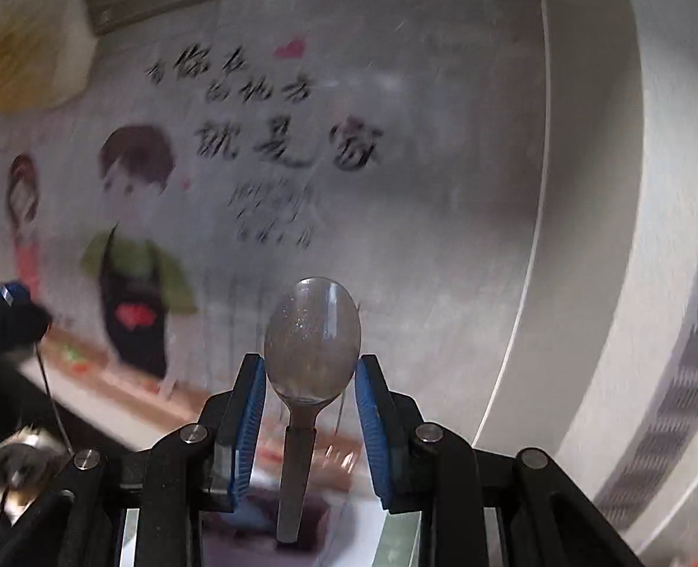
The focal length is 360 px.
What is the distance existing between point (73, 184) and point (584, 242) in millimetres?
701

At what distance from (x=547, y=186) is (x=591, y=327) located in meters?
0.180

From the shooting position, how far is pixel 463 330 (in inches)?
15.34

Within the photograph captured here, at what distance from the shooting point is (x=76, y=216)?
0.481 metres

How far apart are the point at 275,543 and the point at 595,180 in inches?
16.83

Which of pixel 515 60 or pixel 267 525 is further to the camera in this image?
pixel 267 525

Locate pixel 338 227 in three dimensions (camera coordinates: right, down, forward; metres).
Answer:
(-0.011, -0.060, 0.390)

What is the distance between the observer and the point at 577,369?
0.673ft

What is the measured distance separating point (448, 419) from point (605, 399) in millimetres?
268

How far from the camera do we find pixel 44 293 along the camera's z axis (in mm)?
564

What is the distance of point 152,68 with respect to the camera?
1.250ft

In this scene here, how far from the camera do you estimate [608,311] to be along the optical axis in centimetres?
17.7

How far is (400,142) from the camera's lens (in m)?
0.350

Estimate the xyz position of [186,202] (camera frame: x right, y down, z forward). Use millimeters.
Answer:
(-209, -104, 424)

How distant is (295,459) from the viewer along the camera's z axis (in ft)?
0.372

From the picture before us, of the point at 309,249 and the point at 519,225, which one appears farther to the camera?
the point at 309,249

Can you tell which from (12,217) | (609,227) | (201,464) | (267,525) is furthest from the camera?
(12,217)

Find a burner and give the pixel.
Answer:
[12,465]
